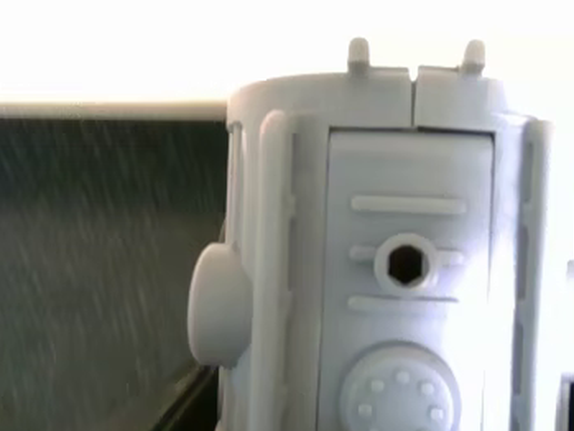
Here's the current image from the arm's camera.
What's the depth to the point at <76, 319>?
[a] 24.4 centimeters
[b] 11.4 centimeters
[a] 24.4 centimeters
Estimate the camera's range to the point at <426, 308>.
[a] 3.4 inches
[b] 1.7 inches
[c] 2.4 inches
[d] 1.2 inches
[c] 2.4 inches
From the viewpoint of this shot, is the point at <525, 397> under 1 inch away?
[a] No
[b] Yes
[a] No
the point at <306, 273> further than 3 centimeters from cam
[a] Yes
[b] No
[a] Yes
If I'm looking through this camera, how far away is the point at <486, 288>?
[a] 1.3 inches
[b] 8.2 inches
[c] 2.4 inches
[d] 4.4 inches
[c] 2.4 inches
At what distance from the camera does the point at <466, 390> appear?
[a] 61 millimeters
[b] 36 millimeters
[a] 61 millimeters
